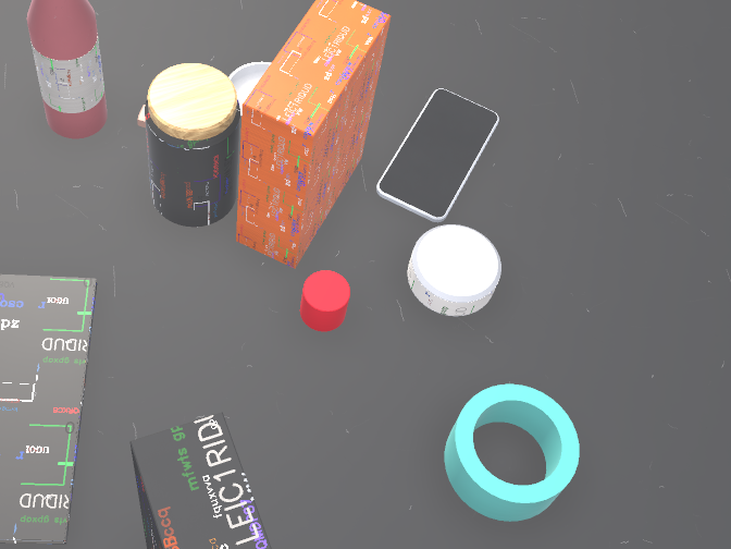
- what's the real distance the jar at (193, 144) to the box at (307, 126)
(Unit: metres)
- 0.122 m
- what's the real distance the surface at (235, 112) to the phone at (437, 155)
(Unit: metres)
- 0.253 m
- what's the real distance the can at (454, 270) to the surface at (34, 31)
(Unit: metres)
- 0.433 m
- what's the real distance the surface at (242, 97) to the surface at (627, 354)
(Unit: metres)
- 0.463 m
